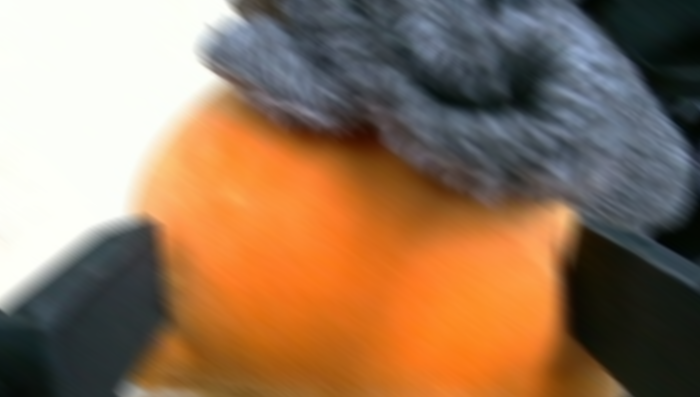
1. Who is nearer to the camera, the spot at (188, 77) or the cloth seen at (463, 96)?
The cloth seen at (463, 96)
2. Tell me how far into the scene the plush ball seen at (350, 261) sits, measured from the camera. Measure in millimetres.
About 84 mm
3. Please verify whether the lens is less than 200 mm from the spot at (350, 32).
Yes
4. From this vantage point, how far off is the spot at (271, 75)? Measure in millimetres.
About 83 mm
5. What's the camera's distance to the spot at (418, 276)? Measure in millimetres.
About 83 mm
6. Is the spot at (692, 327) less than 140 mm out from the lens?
Yes
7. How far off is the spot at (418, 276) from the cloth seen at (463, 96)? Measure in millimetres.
About 35 mm
